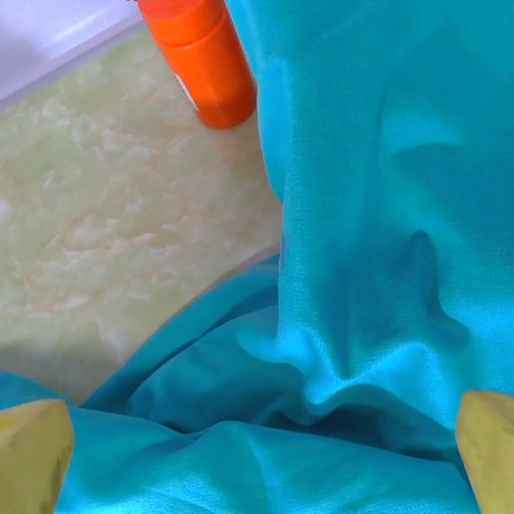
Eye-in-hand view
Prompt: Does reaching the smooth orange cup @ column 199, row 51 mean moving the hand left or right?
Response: left

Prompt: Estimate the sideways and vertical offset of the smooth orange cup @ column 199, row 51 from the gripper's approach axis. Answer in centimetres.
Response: 3.8 centimetres to the left, then 7.0 centimetres up

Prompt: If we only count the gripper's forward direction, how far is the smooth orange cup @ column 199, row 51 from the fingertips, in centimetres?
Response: 23.6 centimetres

